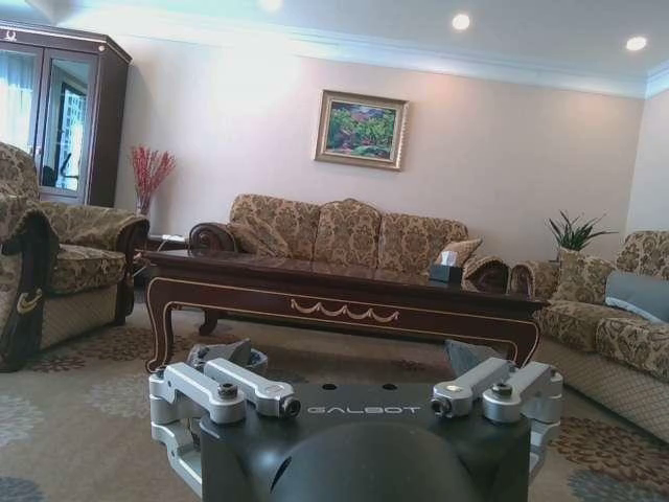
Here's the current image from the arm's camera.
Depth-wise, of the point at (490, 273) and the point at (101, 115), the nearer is the point at (490, 273).
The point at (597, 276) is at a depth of 2.41 m.
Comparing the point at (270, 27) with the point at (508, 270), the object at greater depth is the point at (270, 27).
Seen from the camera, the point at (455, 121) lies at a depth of 3.76 m.
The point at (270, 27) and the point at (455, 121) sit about 1.90 m from each other.
